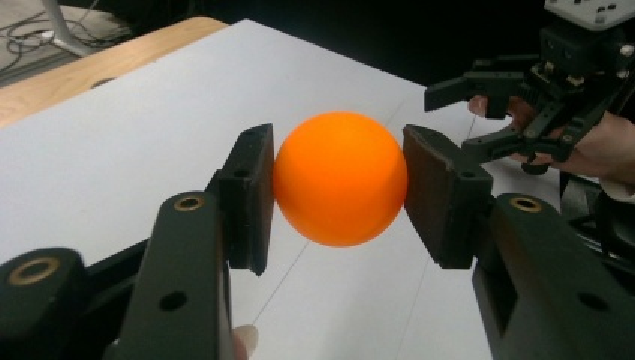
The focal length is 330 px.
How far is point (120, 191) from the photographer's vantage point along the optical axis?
10.63 inches

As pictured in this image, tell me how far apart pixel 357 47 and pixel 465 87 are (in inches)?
38.02

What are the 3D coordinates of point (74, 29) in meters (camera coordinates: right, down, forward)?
(-1.325, -0.822, 1.755)

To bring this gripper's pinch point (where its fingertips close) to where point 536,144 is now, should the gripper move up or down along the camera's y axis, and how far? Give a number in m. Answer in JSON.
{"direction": "up", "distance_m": 0.022}

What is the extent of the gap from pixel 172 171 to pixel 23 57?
1.860 metres

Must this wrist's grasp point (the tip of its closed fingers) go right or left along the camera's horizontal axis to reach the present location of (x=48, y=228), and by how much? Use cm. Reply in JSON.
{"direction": "left", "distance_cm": 20.2}

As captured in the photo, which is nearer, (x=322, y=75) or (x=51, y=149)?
(x=51, y=149)

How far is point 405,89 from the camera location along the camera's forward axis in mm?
465

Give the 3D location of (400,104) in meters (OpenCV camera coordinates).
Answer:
(0.111, -0.102, 0.434)

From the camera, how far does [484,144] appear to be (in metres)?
0.240

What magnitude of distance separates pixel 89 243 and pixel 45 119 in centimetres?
16.8

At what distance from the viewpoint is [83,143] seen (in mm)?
300

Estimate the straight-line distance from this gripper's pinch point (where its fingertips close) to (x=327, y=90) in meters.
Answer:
0.343

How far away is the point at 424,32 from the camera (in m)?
1.015

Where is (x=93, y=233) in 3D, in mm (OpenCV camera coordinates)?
(-167, 39, 240)

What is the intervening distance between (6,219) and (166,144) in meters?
0.130

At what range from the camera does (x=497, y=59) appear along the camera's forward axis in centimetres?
30.4

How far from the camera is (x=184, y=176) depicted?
292 millimetres

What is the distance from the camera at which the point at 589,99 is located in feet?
0.807

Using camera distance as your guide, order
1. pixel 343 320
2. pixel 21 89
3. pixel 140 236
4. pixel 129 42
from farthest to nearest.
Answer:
pixel 129 42
pixel 21 89
pixel 140 236
pixel 343 320

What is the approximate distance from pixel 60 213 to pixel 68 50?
181.6 cm

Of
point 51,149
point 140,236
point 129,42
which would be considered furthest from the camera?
point 129,42

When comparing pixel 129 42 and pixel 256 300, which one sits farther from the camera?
pixel 129 42

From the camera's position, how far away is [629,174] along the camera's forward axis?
0.308m

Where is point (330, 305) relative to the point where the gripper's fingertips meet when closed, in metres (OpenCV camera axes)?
(0.004, 0.093, 0.122)

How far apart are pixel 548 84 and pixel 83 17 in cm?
225.9

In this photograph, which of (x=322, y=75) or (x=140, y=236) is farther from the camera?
(x=322, y=75)
